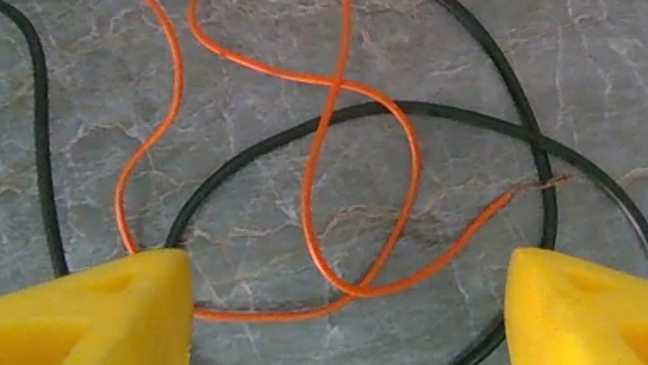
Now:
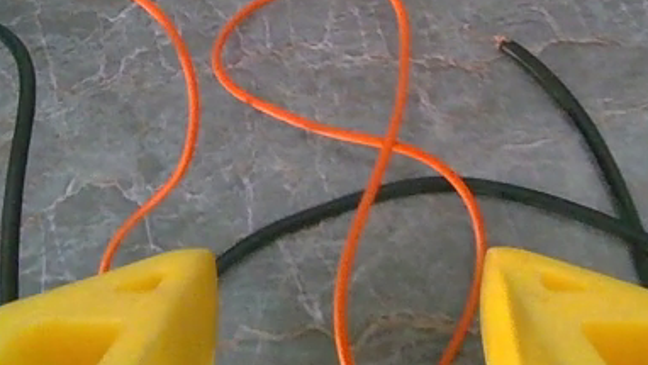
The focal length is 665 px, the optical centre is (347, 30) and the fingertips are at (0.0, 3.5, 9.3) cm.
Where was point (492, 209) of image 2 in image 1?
[424, 124]
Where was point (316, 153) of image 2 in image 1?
[281, 88]
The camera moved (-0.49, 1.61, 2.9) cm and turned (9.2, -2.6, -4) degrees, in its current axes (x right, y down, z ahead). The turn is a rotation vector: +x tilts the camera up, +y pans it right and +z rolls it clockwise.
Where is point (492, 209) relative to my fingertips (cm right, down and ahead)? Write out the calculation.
In image 1: (424, 124)
Lens distortion: small
With the camera's turn undone = (424, 124) rotated by (-9.2, 2.6, 4) degrees = (447, 244)
Parallax in x = 447 - 492 = -45 px
Pixels from centre = 447 - 347 = 100 px
Depth = (focal length * move right - pixels from centre * move ahead) / parallax = (665 * (-0.49) - 100 * 2.9) / (-45) = (-325.85 - 290) / (-45) = -615.85 / (-45) = 13.7 cm
Right of the camera = (x - centre x) * depth / focal length = (492 - 347) * 13.7 / 665 = 3.0 cm
Down from the camera = (y - centre y) * depth / focal length = (209 - 30) * 13.7 / 665 = 3.7 cm
Offset = (right, down, depth) - fingertips = (3.0, 3.7, 13.7) - (0.0, 3.5, 9.3) = (3.0, 0.2, 4.4) cm
Would closing now pinch that exact spot? no
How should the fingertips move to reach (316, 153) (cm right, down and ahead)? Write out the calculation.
In image 1: (281, 88)
Lens distortion: small
With the camera's turn undone = (281, 88) rotated by (-9.2, 2.6, 4) degrees = (302, 194)
Parallax in y = 194 - 153 = 41 px
Pixels from centre = 194 - 30 = 164 px
Depth = (focal length * move down - pixels from centre * move ahead) / parallax = (665 * 1.61 - 164 * 2.9) / 41 = (1070.65 - 475.6) / 41 = 595.05 / 41 = 14.5 cm
Right of the camera = (x - centre x) * depth / focal length = (316 - 347) * 14.5 / 665 = -0.7 cm
Down from the camera = (y - centre y) * depth / focal length = (153 - 30) * 14.5 / 665 = 2.7 cm
Offset = (right, down, depth) - fingertips = (-0.7, 2.7, 14.5) - (0.0, 3.5, 9.3) = (-0.7, -0.8, 5.2) cm
Would closing now pinch that exact spot? no
